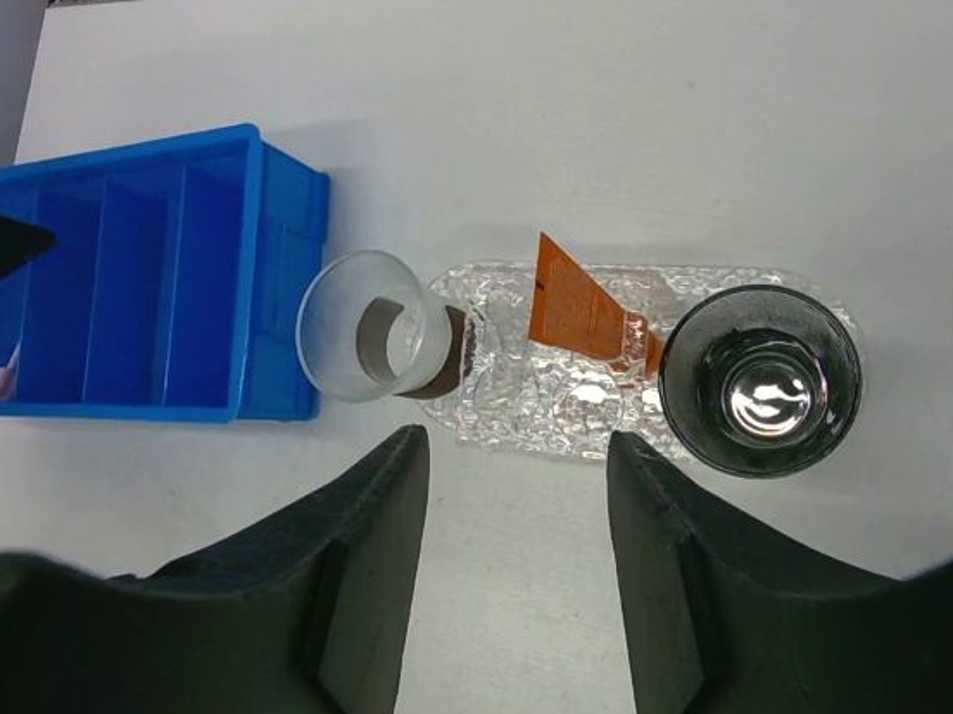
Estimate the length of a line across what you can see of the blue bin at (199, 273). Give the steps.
Physical span ~ 19.6 cm
Edge pixels: (154, 142), (154, 419)
Apparent span = 419 - 142 = 277 px
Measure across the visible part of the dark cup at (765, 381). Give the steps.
Physical span ~ 8.2 cm
Edge pixels: (660, 381), (862, 381)
Apparent span = 862 - 660 = 202 px
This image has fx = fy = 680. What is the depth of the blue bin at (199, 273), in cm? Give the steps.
Depth = focal length * physical span / apparent span = 680 * 19.6 / 277 = 48.1 cm
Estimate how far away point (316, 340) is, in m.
0.38
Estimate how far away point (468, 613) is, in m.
0.44
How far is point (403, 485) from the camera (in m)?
0.12
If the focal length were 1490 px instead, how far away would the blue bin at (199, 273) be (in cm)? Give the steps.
Depth = focal length * physical span / apparent span = 1490 * 19.6 / 277 = 105.4 cm
